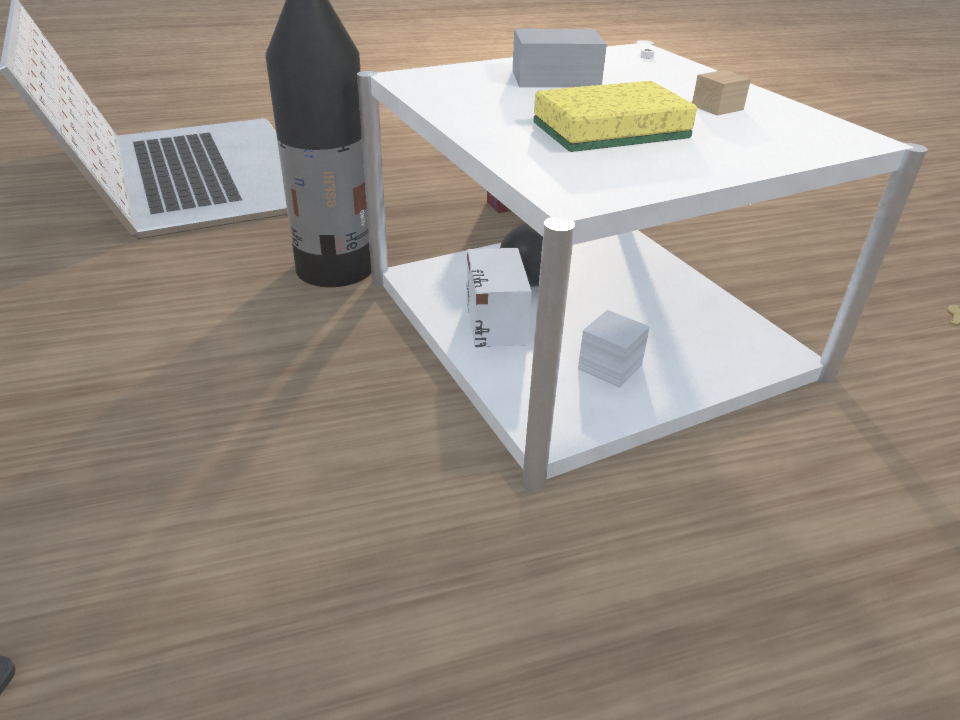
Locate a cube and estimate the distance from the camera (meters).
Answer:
[613, 348], 0.635 meters

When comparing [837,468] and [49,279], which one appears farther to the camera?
[49,279]

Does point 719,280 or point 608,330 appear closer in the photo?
point 608,330

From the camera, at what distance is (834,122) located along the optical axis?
607 millimetres

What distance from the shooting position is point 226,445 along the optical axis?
605mm

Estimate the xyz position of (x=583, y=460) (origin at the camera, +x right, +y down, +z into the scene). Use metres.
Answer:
(0.083, 0.081, 0.592)

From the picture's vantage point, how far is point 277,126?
28.38 inches

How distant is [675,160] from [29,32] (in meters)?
0.85

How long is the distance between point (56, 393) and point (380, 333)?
11.55 inches

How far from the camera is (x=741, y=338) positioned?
71.8cm

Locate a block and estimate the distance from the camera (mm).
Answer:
(721,92), 602 mm

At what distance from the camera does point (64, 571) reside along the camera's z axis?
502mm

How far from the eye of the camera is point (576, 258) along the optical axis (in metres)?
0.84

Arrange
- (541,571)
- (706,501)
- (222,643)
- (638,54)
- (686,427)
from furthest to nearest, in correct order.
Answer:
(638,54)
(686,427)
(706,501)
(541,571)
(222,643)

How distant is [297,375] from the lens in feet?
2.23

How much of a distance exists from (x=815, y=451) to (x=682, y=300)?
0.718 ft

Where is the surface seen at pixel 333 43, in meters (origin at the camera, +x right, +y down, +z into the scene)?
(-0.134, -0.289, 0.674)

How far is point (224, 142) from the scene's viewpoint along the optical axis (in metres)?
1.11

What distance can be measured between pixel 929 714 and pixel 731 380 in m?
0.30
